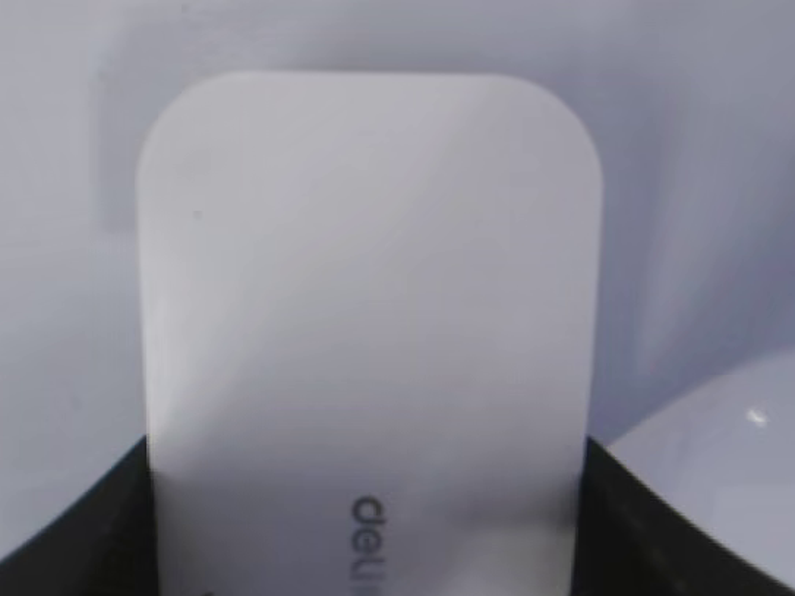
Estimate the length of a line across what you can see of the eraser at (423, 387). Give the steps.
Physical size ~ 6.1 cm
Opposite edges: (145, 387), (589, 387)
Size in pixels = 589 - 145 = 444 px
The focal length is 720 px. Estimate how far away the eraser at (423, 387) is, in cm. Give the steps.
Depth = focal length * physical size / size in pixels = 720 * 6.1 / 444 = 9.9 cm
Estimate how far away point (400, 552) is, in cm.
10.4
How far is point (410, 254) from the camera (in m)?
0.096
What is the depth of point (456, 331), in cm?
9.8
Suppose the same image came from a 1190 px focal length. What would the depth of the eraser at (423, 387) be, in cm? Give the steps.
Depth = focal length * physical size / size in pixels = 1190 * 6.1 / 444 = 16.3 cm
